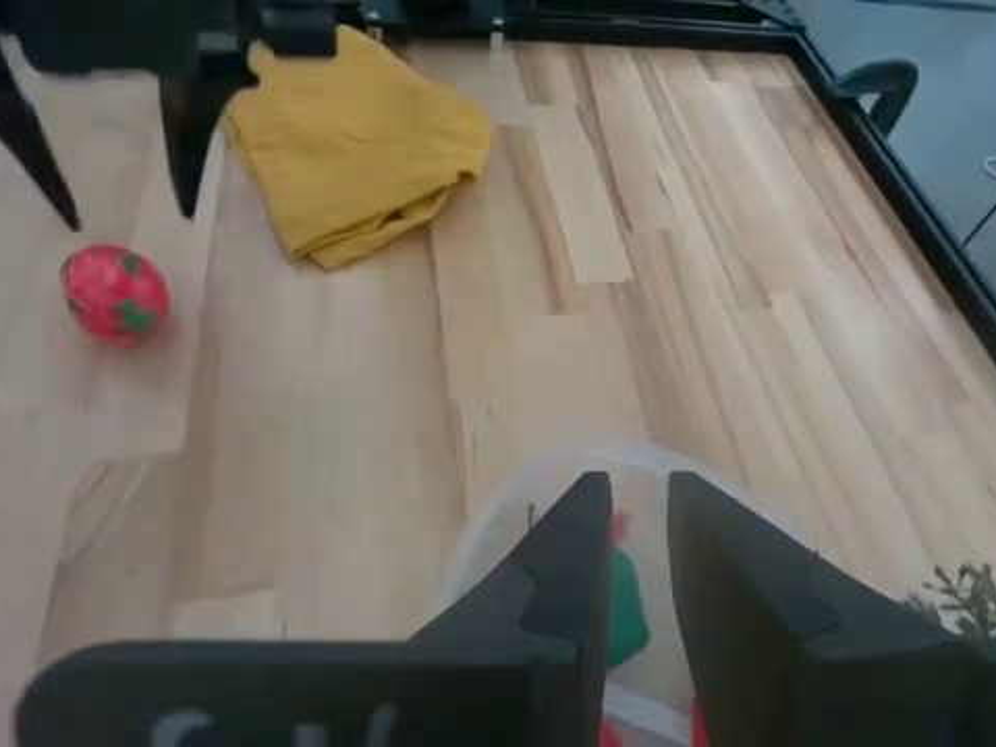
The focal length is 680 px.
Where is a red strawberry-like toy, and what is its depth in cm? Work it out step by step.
Pixel: (117, 293)
Opposite edges: (74, 253), (152, 330)
Size in pixels = sqrt((152 - 74)^2 + (330 - 253)^2) = 110 px
Real size ≈ 5.6 cm
Distance from the camera = focal length * real size / size in pixels = 680 * 5.6 / 110 = 34.6 cm
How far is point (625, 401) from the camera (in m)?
0.413
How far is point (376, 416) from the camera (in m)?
0.378
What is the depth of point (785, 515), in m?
0.387
